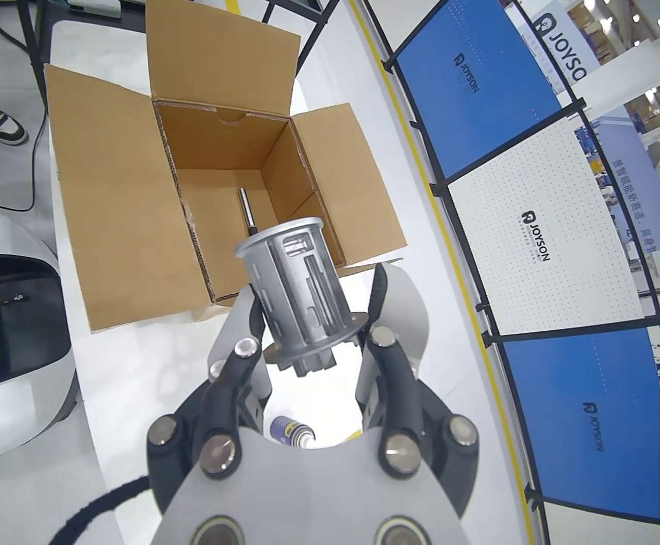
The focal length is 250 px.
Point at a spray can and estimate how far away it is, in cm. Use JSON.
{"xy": [291, 430], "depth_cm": 39.4}
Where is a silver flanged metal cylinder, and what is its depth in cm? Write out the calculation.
Location: (296, 289)
Opposite edges: (284, 223), (326, 369)
Apparent size = √((326 − 284)² + (369 − 223)²) = 152 px
Real size ≈ 6.5 cm
Depth = focal length × real size ÷ apparent size = 250 × 6.5 ÷ 152 = 10.7 cm
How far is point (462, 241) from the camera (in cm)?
225.0
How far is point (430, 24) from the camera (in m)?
2.10
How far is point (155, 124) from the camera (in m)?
0.32
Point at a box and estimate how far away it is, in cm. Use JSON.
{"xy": [103, 181], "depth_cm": 25.4}
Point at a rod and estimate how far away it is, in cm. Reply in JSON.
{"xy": [247, 206], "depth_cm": 51.8}
